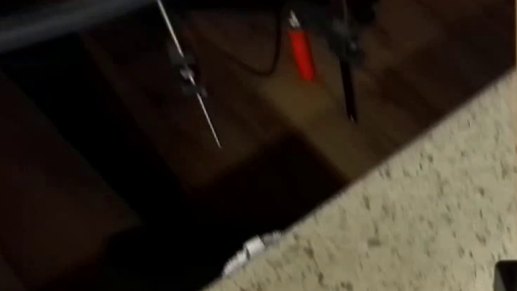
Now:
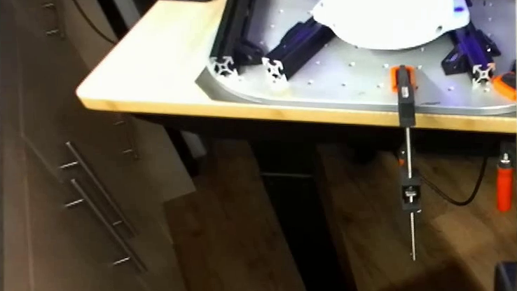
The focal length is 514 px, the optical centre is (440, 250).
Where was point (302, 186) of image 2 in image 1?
[61, 73]
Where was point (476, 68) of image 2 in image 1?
out of view
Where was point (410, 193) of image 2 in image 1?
[187, 73]
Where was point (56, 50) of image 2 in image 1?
out of view
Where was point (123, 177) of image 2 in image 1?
out of view
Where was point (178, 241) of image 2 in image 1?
out of view
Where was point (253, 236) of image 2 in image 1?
[44, 133]
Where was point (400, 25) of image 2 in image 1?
out of view
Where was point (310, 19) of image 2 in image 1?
out of view
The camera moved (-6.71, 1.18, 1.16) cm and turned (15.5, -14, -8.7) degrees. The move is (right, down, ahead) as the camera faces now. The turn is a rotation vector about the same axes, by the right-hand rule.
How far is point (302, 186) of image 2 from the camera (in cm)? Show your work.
Match in image 1: (61, 73)
Lens distortion: small
Corrected for the turn = (61, 73) rotated by (-15.5, 14, 8.7) degrees = (258, 194)
Parallax in x = 258 - 302 = -44 px
Pixels from centre = 258 - 440 = -182 px
Depth = (focal length * move right - pixels from centre * move ahead) / parallax = (514 * (-6.71) - (-182) * 1.16) / (-44) = (-3448.94 - (-211.12)) / (-44) = -3237.82 / (-44) = 73.6 cm
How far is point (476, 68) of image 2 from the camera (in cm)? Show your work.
Match in image 1: out of view, so can't triangulate
Estimated depth ≈ 56.6 cm
